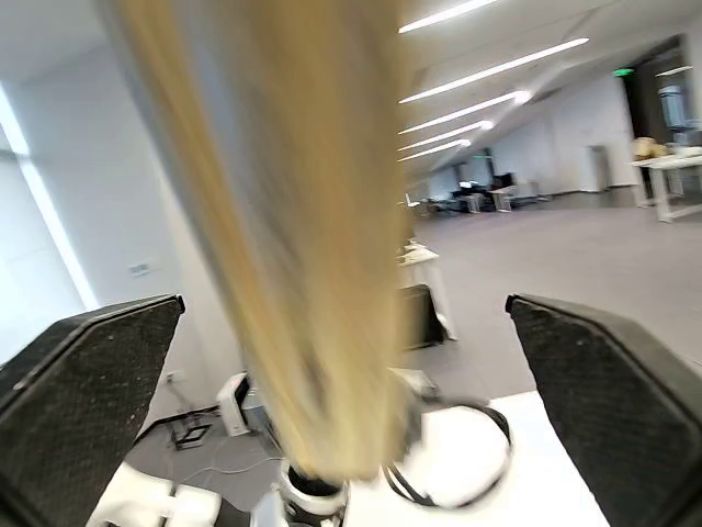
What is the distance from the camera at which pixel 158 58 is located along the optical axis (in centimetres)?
6.0

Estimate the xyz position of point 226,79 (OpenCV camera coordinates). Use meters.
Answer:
(-0.024, -0.041, 0.066)

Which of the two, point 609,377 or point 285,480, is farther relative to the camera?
point 285,480

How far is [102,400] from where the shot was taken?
6.7cm

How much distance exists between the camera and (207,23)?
0.184 feet

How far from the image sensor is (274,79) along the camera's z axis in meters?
0.07

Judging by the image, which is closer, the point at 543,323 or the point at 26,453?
the point at 26,453

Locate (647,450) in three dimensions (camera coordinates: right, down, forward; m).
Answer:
(0.048, 0.026, 0.053)

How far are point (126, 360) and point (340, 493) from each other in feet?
0.87

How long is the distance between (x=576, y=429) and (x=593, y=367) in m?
0.02

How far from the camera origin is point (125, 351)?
0.247ft

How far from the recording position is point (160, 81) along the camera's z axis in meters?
0.07

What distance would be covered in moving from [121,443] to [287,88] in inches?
3.25

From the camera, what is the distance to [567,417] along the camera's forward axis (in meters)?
0.07

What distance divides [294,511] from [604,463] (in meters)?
0.29

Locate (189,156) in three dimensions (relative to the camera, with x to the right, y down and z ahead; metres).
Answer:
(-0.037, -0.030, 0.078)

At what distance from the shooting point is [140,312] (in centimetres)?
8.2

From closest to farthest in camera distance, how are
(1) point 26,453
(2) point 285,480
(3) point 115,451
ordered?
1. (1) point 26,453
2. (3) point 115,451
3. (2) point 285,480

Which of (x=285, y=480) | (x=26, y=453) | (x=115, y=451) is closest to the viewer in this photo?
(x=26, y=453)

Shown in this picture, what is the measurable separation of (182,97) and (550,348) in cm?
9.8

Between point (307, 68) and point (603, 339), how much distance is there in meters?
0.07

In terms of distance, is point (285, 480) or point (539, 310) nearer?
point (539, 310)

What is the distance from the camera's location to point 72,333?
2.49 inches
